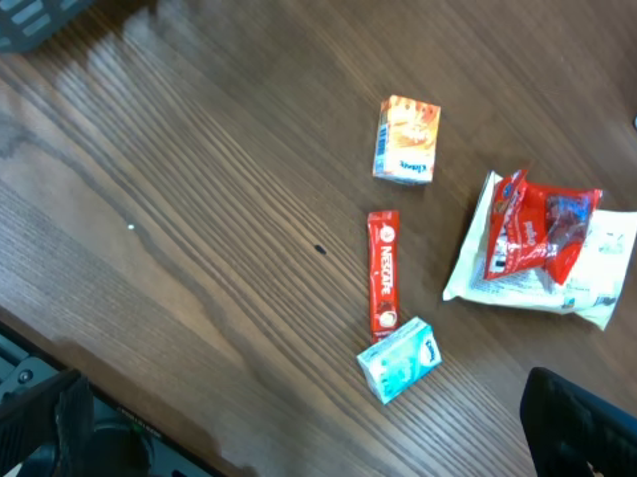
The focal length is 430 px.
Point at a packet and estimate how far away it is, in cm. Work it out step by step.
Pixel: (408, 127)
Edge pixels: (401, 181), (412, 100)
Apparent size = √((412 - 401)² + (181 - 100)²) = 82 px
Physical size ≈ 7.7 cm
Depth = focal length · physical size / apparent size = 430 · 7.7 / 82 = 40.4 cm
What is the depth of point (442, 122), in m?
0.440
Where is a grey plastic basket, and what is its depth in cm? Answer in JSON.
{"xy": [4, 25], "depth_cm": 26.8}
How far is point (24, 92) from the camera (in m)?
0.331
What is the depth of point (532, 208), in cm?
39.6
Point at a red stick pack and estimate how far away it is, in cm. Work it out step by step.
Pixel: (384, 220)
Edge pixels: (383, 211), (383, 337)
Apparent size = 337 - 211 = 126 px
Physical size ≈ 12.3 cm
Depth = focal length · physical size / apparent size = 430 · 12.3 / 126 = 42.0 cm
